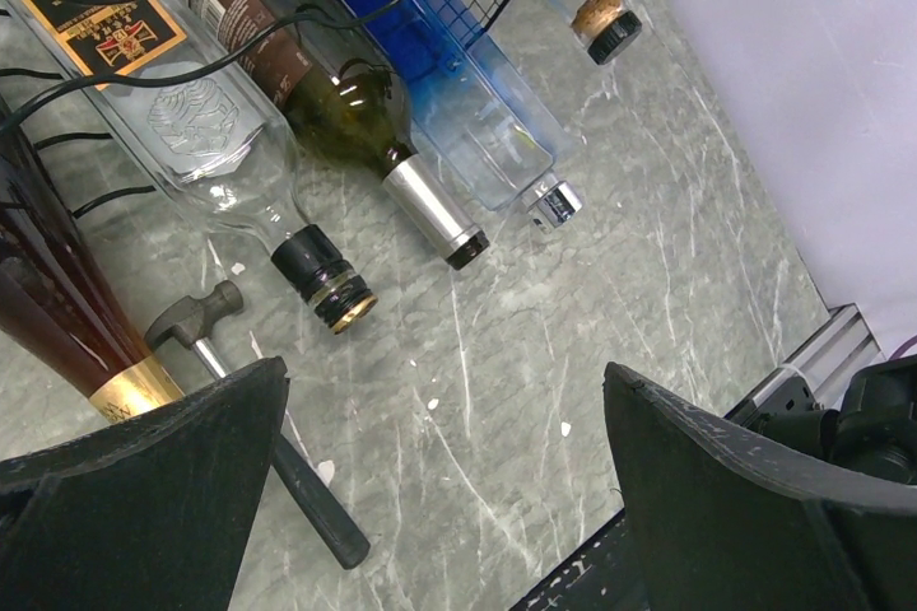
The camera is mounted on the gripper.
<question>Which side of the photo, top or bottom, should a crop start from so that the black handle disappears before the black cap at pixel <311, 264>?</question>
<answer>bottom</answer>
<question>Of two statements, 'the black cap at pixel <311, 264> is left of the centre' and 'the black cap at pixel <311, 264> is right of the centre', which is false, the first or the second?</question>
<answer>the second</answer>
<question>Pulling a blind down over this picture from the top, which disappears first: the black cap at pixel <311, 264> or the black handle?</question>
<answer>the black cap</answer>
